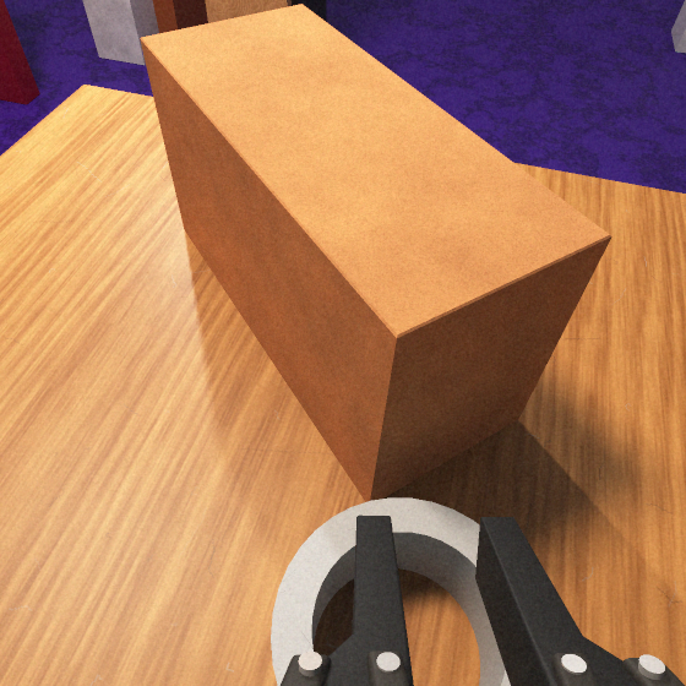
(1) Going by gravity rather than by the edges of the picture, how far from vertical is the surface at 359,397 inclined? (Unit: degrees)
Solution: 0
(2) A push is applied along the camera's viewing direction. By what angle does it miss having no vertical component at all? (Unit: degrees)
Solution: 51
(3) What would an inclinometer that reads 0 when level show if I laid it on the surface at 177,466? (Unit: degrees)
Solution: 0
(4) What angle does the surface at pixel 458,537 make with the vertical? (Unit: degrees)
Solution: 90
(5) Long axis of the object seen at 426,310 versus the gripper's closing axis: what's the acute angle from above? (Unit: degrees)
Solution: 58
